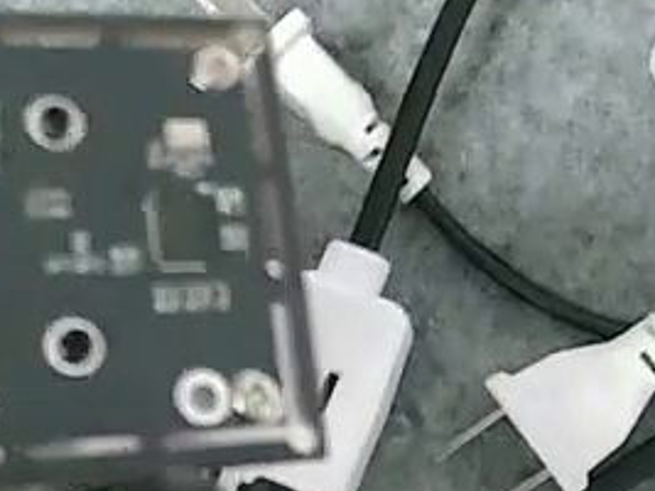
Query: What's the z-distance of the white plug near (352, 352) from the camera (centimetres)?
Result: Depth: 18.3 cm.
Query: i need the depth for the loose two-prong plug near (577, 408)
Answer in centimetres.
Result: 18.6 cm from the camera.
Query: Estimate depth: point (347, 305). Answer in centimetres.
Result: Estimated at 18.5 cm.
Query: i need the depth for point (413, 403)
Answer in centimetres.
Result: Around 20.1 cm.
Query: Checking: how far is the loose two-prong plug near (577, 408) from the white plug near (352, 352) (centimetres)?
Result: It comes to 3.9 cm.
